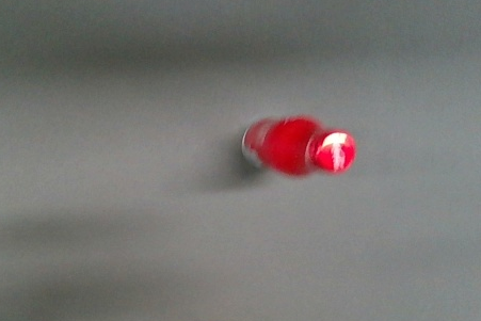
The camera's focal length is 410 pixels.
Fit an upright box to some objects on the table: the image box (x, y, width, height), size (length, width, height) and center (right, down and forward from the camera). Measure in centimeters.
1. red bottle: [242, 117, 114, 59], [4.0, 3.9, 18.7], [3.2, -1.4, 37.1] cm

